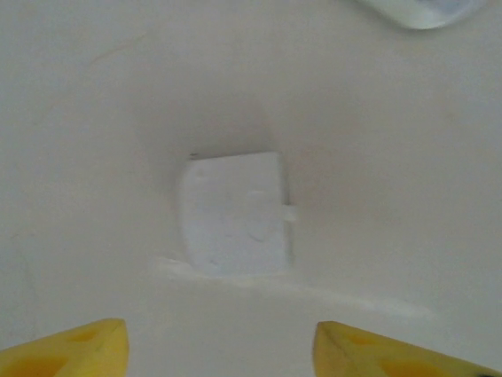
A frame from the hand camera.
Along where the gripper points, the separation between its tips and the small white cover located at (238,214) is 55mm.
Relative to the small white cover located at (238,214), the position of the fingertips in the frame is lower.
